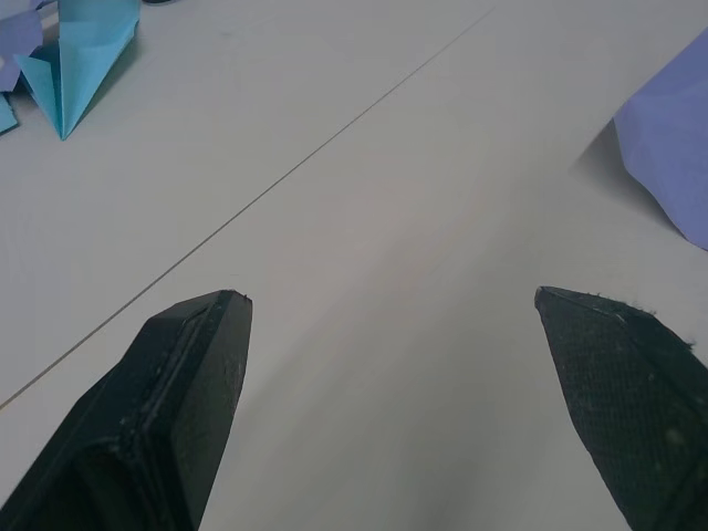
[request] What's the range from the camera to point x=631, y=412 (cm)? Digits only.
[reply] 6.7
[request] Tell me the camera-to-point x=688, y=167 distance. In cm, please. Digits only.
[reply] 23.2
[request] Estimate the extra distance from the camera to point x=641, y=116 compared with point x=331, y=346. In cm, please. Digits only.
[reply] 6.4
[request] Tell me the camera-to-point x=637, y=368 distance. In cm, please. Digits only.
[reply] 6.5
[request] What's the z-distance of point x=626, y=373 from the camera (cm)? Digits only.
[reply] 6.8
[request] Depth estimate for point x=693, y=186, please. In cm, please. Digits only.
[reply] 22.5
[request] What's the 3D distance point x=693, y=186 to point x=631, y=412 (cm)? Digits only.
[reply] 21.8
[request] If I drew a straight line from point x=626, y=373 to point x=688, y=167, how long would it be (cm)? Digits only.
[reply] 22.5
